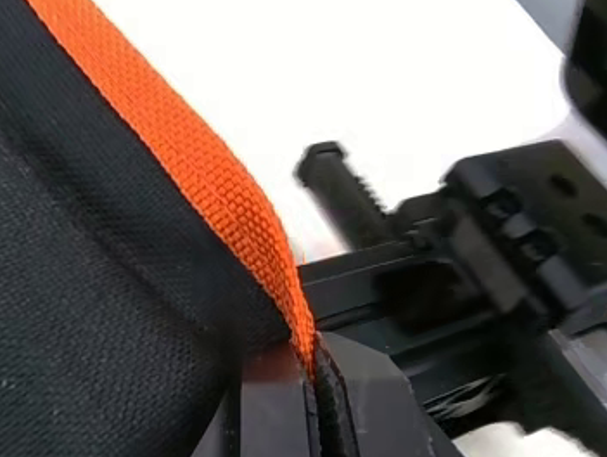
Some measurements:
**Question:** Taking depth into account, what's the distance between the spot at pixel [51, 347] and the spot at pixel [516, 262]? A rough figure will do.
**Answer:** 8 cm

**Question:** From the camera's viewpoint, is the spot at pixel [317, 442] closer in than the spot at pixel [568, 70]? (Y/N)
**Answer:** Y

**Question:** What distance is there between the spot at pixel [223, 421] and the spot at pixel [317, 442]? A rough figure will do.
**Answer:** 1 cm

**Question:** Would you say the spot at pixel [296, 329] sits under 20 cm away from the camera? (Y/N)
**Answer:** Y

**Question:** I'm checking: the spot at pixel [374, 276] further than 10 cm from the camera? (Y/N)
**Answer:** Y

